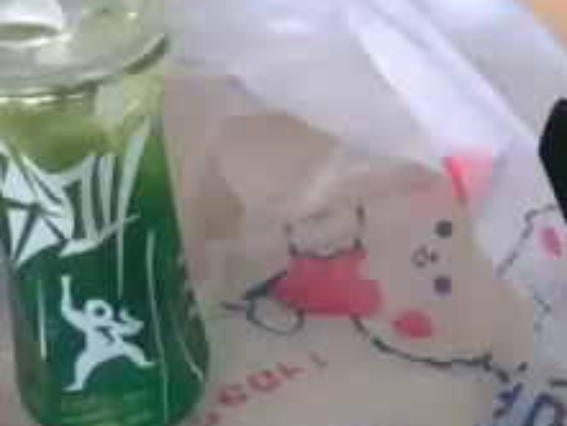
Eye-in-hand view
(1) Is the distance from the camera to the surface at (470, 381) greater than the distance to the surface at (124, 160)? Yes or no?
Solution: Yes.
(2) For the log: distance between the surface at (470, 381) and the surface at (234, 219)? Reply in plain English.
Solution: Close to 127 millimeters.
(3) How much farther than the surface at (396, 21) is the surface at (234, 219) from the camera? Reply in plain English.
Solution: 64 millimeters farther.
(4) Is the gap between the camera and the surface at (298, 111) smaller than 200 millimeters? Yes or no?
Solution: No.
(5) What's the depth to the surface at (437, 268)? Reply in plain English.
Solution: I'd say 368 millimeters.
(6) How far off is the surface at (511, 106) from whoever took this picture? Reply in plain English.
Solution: Estimated at 322 millimeters.
